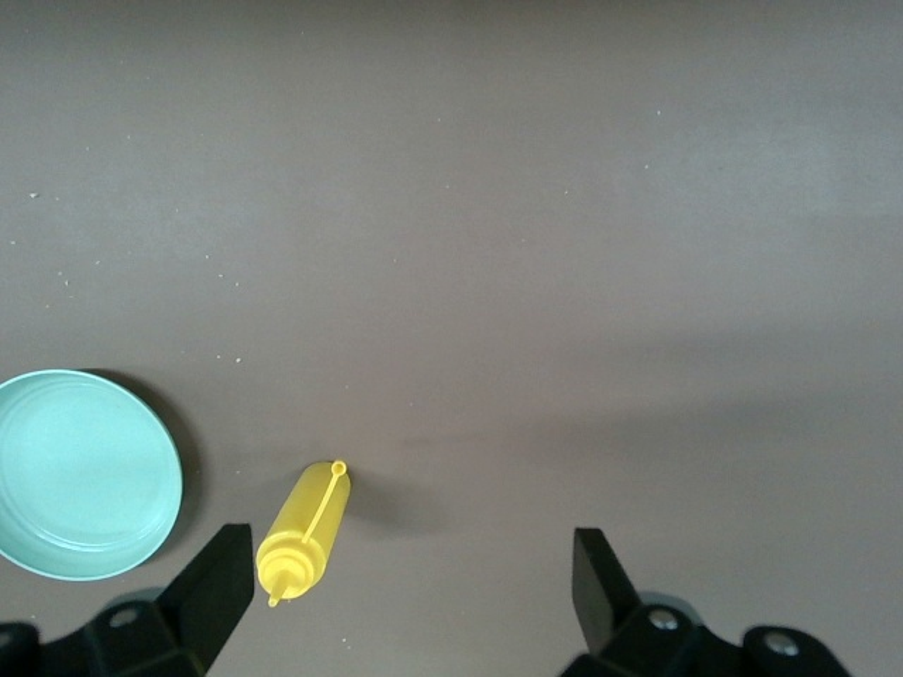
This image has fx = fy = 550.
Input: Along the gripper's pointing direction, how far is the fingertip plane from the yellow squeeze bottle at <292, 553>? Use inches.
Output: 7.3
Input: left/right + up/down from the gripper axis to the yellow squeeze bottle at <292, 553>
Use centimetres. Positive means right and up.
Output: [-9.5, -10.3]
